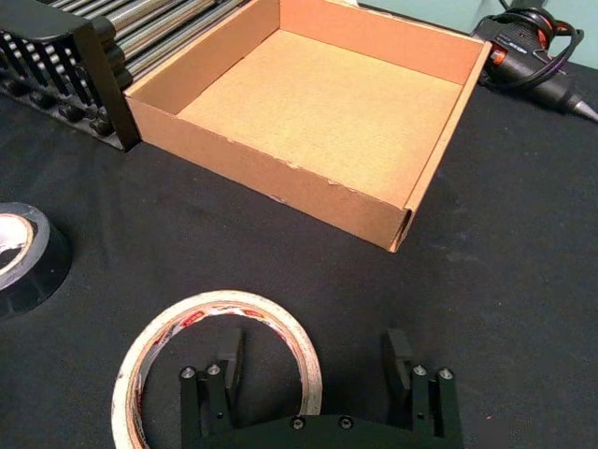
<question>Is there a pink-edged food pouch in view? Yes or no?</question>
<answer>No</answer>
